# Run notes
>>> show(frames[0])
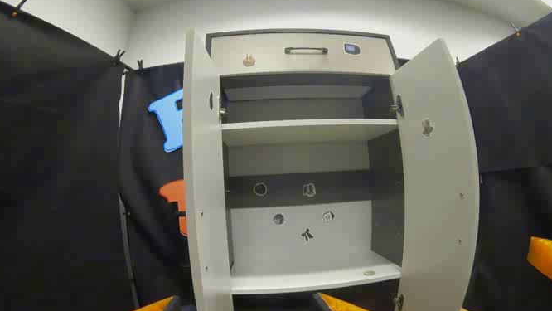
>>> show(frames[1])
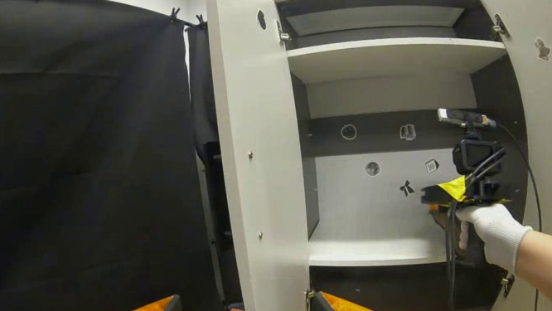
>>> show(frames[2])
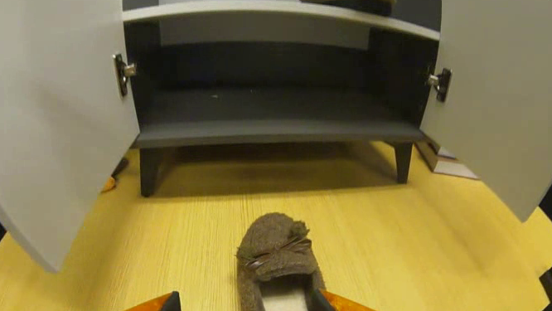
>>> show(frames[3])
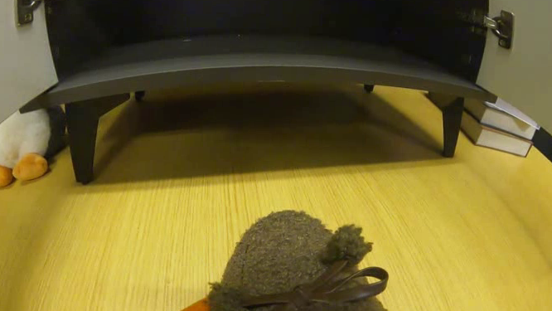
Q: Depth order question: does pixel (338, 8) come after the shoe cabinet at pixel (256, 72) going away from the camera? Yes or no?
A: Yes.
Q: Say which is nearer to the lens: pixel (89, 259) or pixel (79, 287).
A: Pixel (79, 287).
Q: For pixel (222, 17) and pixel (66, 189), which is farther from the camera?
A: Pixel (222, 17).
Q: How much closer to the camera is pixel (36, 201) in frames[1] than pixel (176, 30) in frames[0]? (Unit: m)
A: 1.183 metres.
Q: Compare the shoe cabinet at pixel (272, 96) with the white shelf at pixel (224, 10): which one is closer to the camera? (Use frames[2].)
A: The white shelf.
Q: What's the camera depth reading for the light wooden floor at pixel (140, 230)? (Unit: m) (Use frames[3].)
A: ~0.181 metres.
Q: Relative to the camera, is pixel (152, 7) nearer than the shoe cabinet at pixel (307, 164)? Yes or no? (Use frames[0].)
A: No.
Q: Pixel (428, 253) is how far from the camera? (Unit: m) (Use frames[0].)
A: ~0.470 metres.
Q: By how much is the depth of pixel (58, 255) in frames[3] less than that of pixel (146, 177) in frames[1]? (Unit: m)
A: 0.726 metres.
